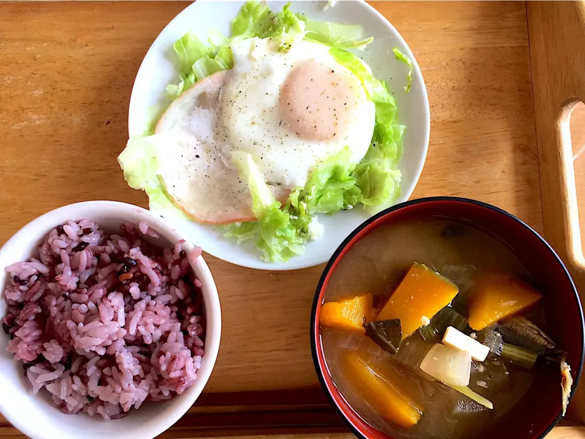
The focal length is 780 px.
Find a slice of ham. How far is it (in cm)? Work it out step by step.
Pixel: (203, 158)
Edge pixels: (184, 91), (221, 223)
Span in pixels = √((221 - 184)² + (223 - 91)²) = 137 px
True span ≈ 8.3 cm
Depth = focal length × true span / span in pixels = 780 × 8.3 / 137 = 47.3 cm
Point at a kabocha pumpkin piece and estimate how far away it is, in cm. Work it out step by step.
Pixel: (418, 298)
Edge pixels: (376, 319), (445, 277)
Span in pixels = √((445 - 376)² + (319 - 277)²) = 81 px
True span ≈ 4.3 cm
Depth = focal length × true span / span in pixels = 780 × 4.3 / 81 = 41.4 cm
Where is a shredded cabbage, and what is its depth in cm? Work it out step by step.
Pixel: (407, 63)
Edge pixels: (397, 47), (409, 91)
Span in pixels = √((409 - 397)² + (91 - 47)²) = 46 px
True span ≈ 2.7 cm
Depth = focal length × true span / span in pixels = 780 × 2.7 / 46 = 45.8 cm
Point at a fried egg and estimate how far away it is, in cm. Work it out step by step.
Pixel: (260, 125)
Edge pixels: (163, 178), (355, 76)
Span in pixels = √((355 - 163)² + (178 - 76)²) = 217 px
True span ≈ 13.1 cm
Depth = focal length × true span / span in pixels = 780 × 13.1 / 217 = 47.1 cm
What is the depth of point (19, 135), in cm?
48.1
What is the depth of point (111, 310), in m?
0.391
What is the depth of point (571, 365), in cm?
40.6
